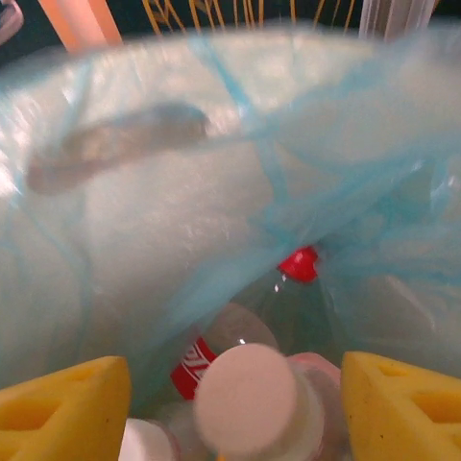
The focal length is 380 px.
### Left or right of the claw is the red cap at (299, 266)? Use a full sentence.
To grasp the red cap at (299, 266), the jaws have to slide right.

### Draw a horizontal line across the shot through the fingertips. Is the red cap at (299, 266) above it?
Yes.

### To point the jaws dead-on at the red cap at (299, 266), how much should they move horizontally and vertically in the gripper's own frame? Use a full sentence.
The in-plane displacement from the gripper axis to the red cap at (299, 266) amounts to 37 mm to the right and 33 mm down.

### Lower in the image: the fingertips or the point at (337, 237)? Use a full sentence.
The fingertips are lower in the image.

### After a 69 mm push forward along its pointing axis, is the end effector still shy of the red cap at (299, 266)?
yes

